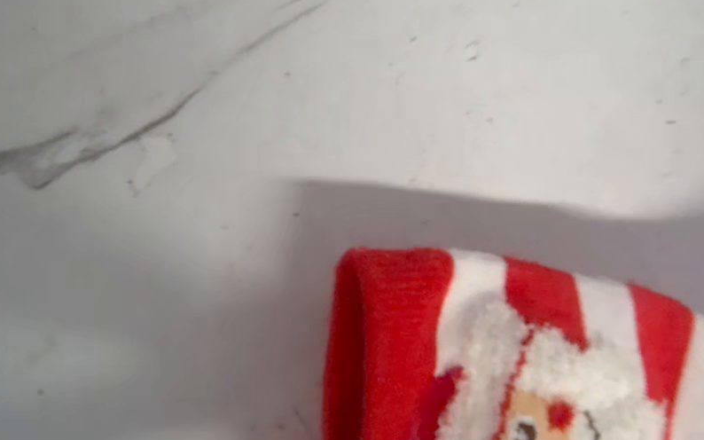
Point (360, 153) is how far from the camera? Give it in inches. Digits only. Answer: 5.0
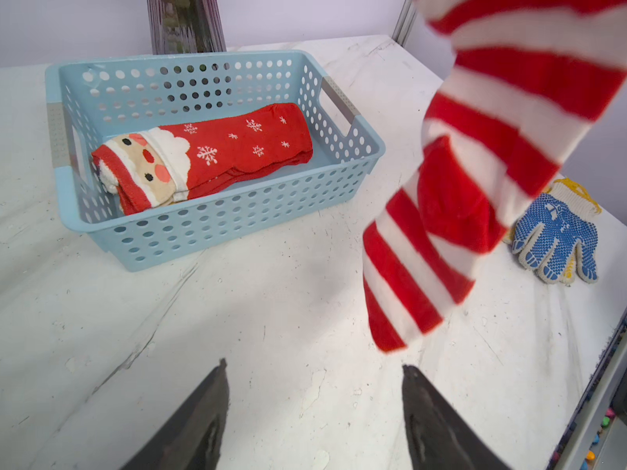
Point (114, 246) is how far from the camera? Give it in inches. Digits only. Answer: 8.3
